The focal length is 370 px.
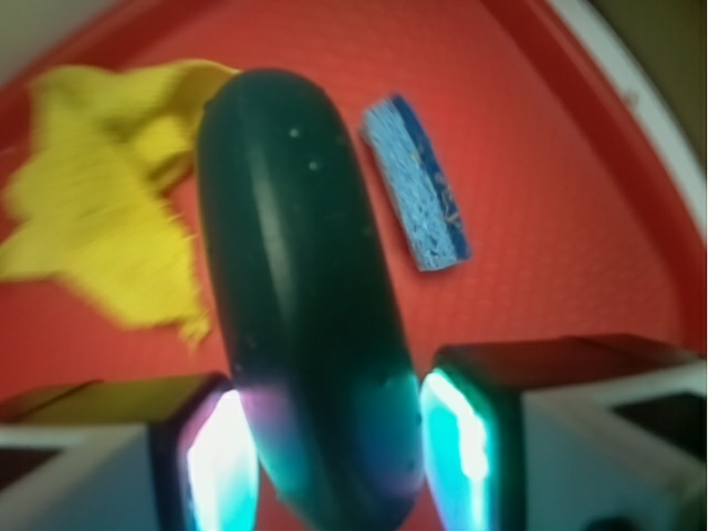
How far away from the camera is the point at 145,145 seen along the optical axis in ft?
0.455

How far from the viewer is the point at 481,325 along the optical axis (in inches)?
6.20

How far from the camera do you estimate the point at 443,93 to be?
0.162 meters

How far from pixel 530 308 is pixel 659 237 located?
0.242ft

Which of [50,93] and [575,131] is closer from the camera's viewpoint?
[50,93]

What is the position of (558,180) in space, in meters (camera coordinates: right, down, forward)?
(0.101, -0.041, 0.161)

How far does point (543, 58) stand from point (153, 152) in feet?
0.578

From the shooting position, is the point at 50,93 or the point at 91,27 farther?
the point at 91,27

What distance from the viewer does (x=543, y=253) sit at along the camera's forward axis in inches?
6.29

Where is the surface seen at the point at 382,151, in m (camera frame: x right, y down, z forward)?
(0.017, -0.044, 0.135)

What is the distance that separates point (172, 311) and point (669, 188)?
221 millimetres

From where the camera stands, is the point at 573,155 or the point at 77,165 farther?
the point at 573,155

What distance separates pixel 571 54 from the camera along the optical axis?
0.150 m

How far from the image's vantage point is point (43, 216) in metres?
0.153

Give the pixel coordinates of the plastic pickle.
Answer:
(299,299)

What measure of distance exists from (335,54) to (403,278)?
0.346ft

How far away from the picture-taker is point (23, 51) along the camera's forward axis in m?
0.140

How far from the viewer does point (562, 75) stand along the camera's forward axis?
15.7 centimetres
